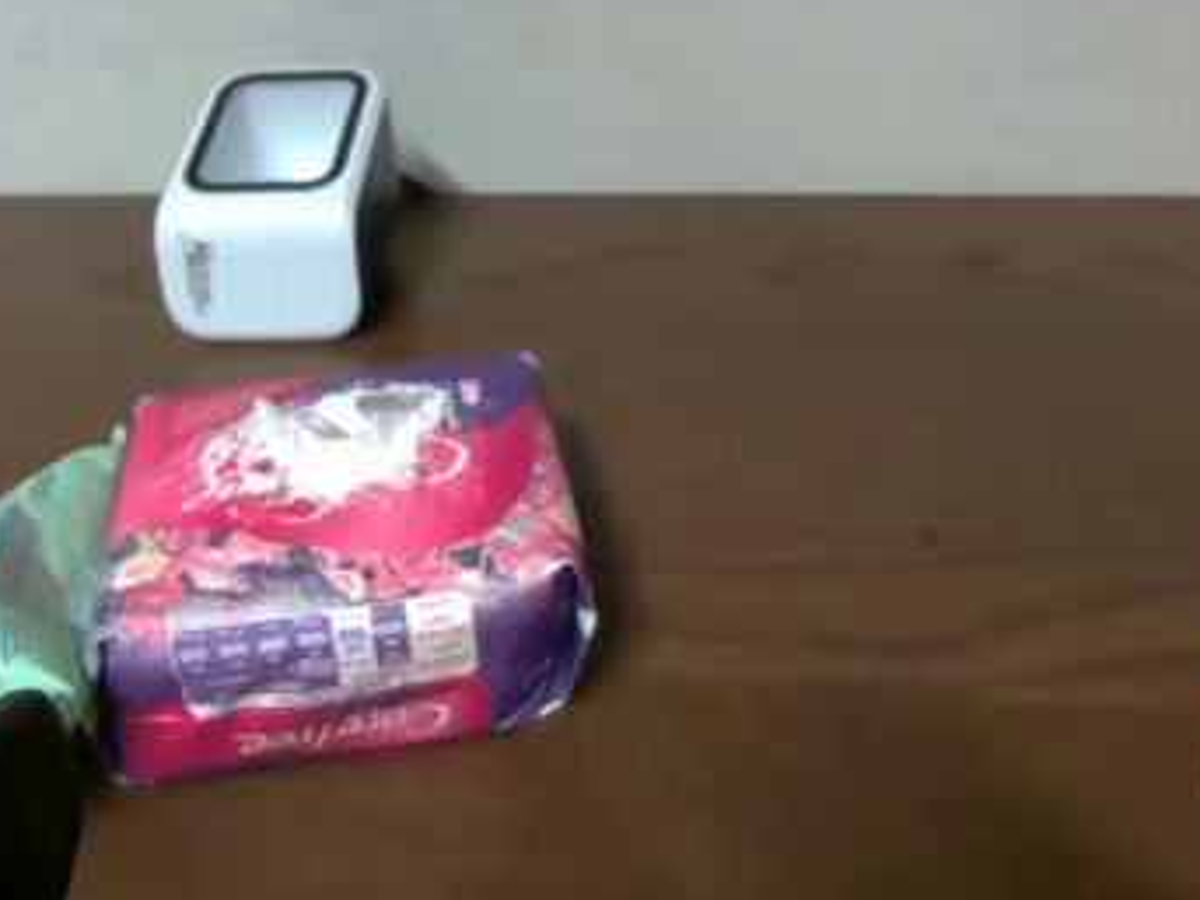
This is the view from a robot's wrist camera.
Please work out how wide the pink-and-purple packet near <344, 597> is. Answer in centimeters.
12.0 centimeters
